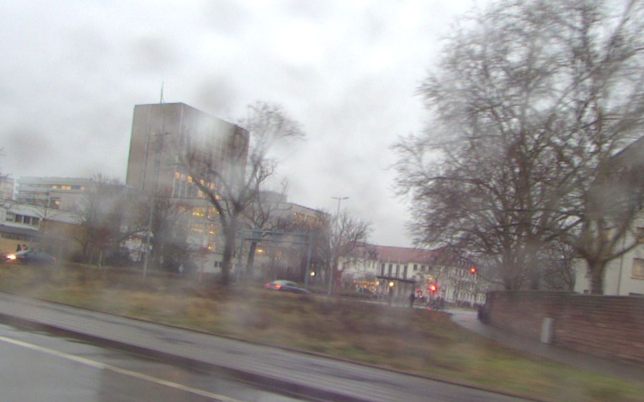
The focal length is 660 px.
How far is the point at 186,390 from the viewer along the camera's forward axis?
28.9 ft

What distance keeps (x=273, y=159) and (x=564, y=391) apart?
28.9 m

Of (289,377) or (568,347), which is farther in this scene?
(568,347)

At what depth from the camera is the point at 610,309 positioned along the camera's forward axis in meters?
23.4

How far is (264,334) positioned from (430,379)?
5.15m

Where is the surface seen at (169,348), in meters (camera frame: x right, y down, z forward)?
(-2.88, 2.67, 12.26)

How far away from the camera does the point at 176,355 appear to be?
11.7 metres

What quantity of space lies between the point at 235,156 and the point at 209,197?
268 cm

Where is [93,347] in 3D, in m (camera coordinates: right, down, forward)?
(-4.28, 2.64, 12.21)

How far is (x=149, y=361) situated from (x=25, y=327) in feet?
12.4

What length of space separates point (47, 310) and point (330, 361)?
7.82 metres

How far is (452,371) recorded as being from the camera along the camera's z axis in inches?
512

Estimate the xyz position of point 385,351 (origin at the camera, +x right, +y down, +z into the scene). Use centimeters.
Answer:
(144, 329, 1461)

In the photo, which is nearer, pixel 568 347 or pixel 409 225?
pixel 568 347

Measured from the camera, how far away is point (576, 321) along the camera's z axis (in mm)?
26321

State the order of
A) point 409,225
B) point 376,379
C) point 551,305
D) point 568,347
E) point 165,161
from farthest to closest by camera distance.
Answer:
1. point 409,225
2. point 165,161
3. point 551,305
4. point 568,347
5. point 376,379

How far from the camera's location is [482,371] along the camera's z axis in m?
12.9

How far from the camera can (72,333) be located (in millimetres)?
13166

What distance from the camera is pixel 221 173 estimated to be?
37822 mm

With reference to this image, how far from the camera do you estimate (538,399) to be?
35.1ft

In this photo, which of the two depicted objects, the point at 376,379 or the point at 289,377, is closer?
the point at 289,377

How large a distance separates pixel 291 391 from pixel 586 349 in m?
18.7

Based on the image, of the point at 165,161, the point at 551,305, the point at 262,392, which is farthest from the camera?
the point at 165,161
